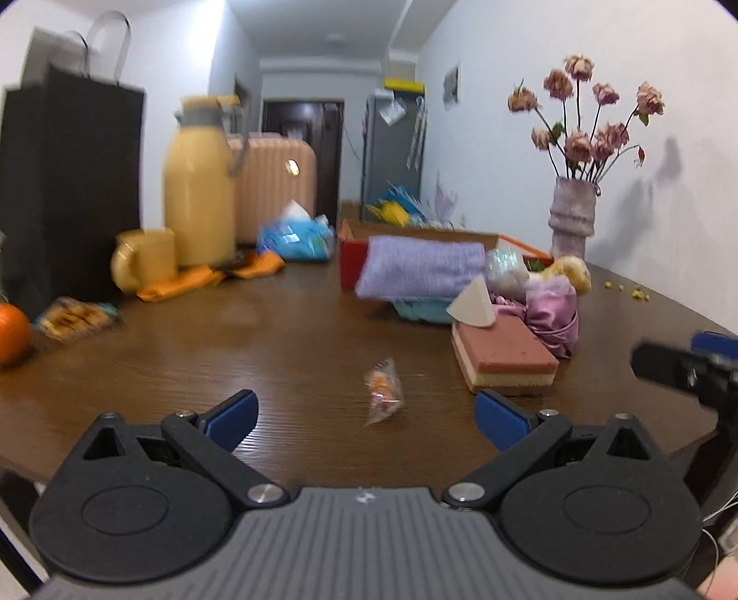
Pixel (157,470) is at a depth of fifty-seven millimetres.
Depth-wise, of the sponge block at (504,357) and pixel (164,235), the nearer is the sponge block at (504,357).
The small wrapped candy at (383,389) lies at roughly two hundred thirty millimetres from the camera.
In terms of distance to the camera, between pixel (370,102) and pixel (360,163) the larger belongs to pixel (360,163).
As for pixel (327,88) and pixel (529,441), the farther away is pixel (327,88).
